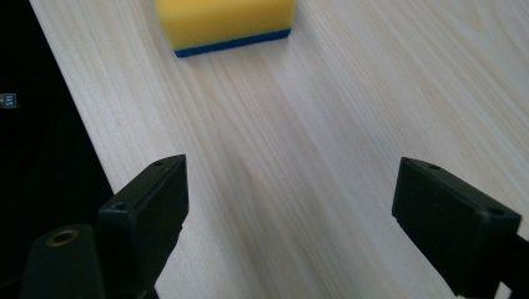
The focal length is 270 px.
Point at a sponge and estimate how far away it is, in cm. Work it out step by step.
Position in the image: (225, 21)
Edges: (162, 28), (291, 28)
Size in pixels = 291 − 162 = 129 px
Physical size ≈ 7.0 cm
Depth = focal length × physical size / size in pixels = 270 × 7.0 / 129 = 14.7 cm
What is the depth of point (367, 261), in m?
0.139
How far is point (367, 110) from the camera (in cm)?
15.5
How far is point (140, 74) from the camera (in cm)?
15.7
